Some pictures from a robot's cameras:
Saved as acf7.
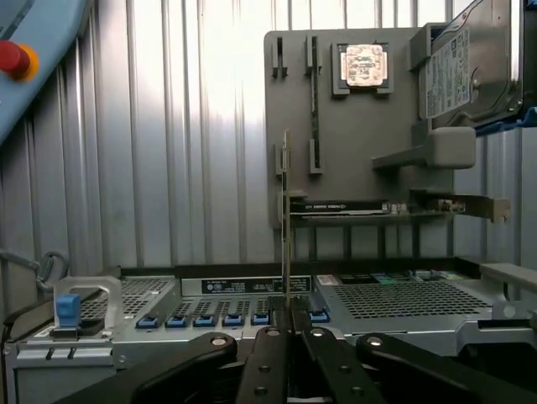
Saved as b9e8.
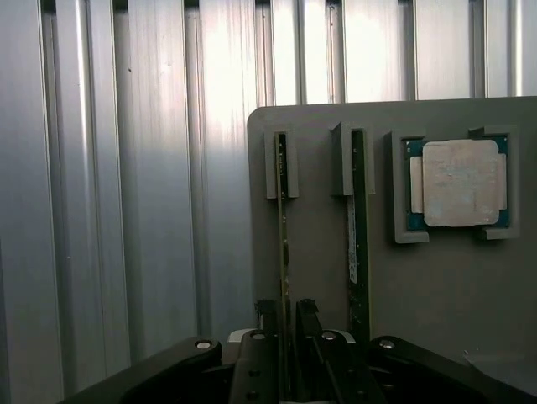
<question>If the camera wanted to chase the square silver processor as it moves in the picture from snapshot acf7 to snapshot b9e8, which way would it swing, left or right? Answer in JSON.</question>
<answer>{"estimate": "right"}</answer>
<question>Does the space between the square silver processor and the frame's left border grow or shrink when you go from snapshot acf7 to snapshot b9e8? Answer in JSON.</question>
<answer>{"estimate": "grow"}</answer>
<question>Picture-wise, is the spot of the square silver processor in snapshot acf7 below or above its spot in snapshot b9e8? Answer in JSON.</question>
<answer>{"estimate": "above"}</answer>
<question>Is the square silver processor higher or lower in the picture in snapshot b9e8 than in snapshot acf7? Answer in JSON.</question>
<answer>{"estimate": "lower"}</answer>
